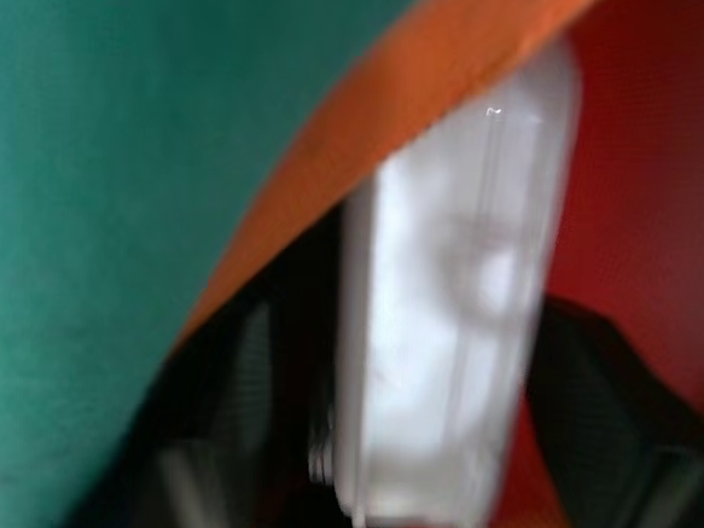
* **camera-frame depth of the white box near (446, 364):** 74 mm
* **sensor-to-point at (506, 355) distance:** 72 mm
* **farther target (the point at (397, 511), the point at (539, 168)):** The point at (397, 511)
